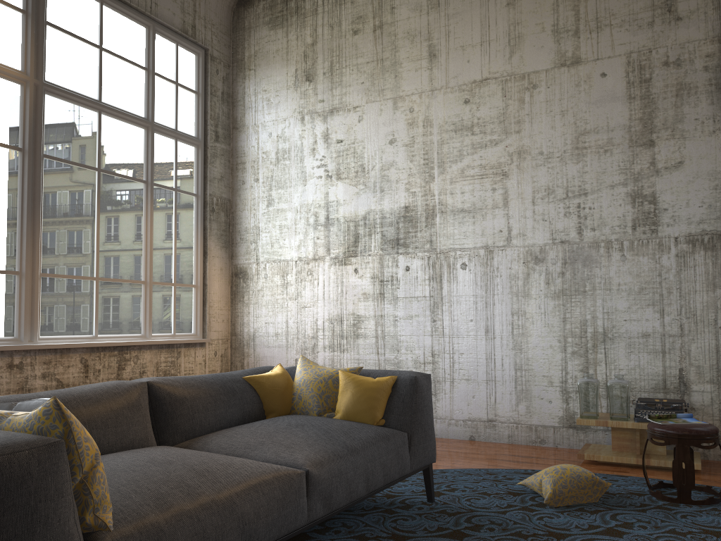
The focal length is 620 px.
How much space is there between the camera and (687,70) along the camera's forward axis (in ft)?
17.4

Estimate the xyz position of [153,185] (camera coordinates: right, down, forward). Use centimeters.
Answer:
(-216, -110, 654)

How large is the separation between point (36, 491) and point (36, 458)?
0.27 feet

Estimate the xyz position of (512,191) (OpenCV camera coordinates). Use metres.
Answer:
(1.45, -0.94, 5.96)

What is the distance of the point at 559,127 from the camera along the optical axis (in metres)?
5.79

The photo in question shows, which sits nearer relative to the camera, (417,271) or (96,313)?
(96,313)

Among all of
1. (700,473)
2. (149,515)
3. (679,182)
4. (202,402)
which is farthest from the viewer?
(679,182)

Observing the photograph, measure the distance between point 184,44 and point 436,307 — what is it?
4.07m

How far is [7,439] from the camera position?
5.36 ft

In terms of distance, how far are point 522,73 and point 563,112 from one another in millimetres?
576

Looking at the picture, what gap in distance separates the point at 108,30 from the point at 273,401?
173 inches

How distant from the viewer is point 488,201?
6066 mm

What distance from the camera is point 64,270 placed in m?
5.57

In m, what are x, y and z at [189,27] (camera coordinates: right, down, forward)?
(-1.92, -2.95, 6.99)

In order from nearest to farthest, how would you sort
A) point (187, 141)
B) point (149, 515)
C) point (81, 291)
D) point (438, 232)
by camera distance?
1. point (149, 515)
2. point (81, 291)
3. point (438, 232)
4. point (187, 141)

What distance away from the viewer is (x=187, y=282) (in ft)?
22.8

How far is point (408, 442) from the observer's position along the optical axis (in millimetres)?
3646

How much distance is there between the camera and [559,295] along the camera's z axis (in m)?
5.72

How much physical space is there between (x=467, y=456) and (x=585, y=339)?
4.92 ft

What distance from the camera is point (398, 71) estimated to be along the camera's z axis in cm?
658

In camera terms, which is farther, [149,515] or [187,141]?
[187,141]

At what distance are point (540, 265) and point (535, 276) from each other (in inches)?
4.5

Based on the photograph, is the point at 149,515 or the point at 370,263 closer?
the point at 149,515
